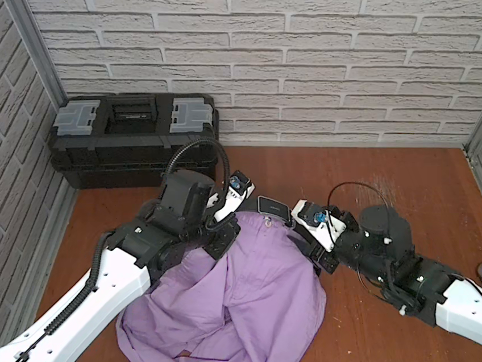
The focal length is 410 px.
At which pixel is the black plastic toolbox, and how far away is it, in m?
(95, 142), 0.998 m
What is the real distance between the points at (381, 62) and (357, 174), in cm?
30.6
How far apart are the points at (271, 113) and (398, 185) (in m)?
0.41
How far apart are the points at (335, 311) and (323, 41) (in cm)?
64.2
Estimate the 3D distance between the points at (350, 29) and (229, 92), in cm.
35.8
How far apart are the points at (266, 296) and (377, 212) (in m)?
0.34
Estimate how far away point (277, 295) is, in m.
0.84
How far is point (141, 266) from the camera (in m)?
0.51
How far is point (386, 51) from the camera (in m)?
1.04
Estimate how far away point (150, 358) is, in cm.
79.7
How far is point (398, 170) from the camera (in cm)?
117.2
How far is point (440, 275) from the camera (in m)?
0.58
